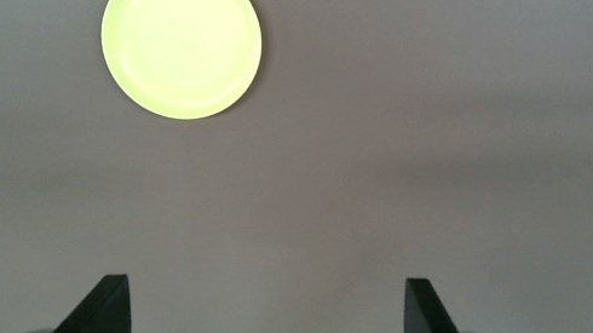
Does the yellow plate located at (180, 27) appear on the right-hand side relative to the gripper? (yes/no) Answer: No.
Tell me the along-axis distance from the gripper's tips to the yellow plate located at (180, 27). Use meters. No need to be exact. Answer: 0.41 meters.
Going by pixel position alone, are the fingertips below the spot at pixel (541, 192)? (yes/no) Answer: Yes.
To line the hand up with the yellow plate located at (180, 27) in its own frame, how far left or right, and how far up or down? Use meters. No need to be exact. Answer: 0.13 meters left; 0.12 meters up.
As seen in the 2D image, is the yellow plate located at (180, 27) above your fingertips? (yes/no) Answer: Yes.
